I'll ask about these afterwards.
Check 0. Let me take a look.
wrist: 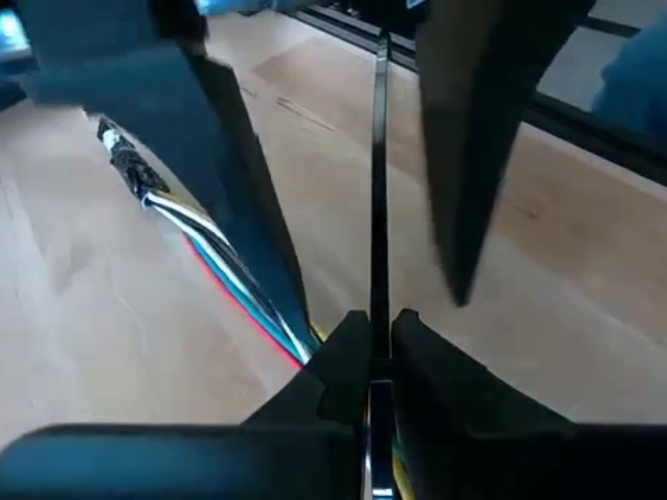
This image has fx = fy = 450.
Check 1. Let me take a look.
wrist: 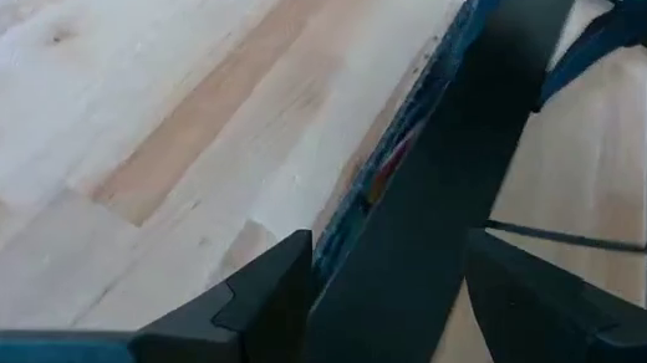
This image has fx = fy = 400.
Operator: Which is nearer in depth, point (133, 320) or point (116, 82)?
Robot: point (133, 320)
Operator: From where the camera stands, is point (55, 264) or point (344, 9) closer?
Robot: point (55, 264)
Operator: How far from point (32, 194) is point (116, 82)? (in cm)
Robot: 7.9 cm
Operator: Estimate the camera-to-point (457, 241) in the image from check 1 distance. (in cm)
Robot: 17.7 cm
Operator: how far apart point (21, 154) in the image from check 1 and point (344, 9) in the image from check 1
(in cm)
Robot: 24.2 cm
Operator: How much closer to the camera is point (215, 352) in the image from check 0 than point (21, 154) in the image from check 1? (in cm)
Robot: 7.6 cm
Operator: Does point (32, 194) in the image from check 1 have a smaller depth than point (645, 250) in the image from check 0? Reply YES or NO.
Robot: NO
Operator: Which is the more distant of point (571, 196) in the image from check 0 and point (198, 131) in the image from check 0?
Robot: point (571, 196) in the image from check 0
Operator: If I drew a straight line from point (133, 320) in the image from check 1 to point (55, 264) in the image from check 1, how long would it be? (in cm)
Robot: 4.6 cm
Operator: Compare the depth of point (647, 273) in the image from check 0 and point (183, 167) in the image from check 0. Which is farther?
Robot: point (647, 273) in the image from check 0
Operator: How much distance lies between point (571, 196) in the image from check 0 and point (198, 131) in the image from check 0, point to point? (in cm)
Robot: 12.0 cm
